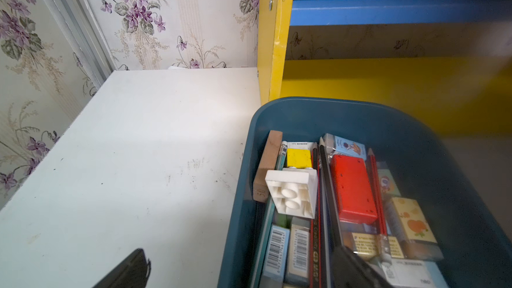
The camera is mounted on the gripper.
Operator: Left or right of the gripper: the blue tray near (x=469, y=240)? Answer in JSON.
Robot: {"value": "right"}
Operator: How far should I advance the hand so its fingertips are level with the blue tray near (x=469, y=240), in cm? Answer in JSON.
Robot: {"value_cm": 2.7}
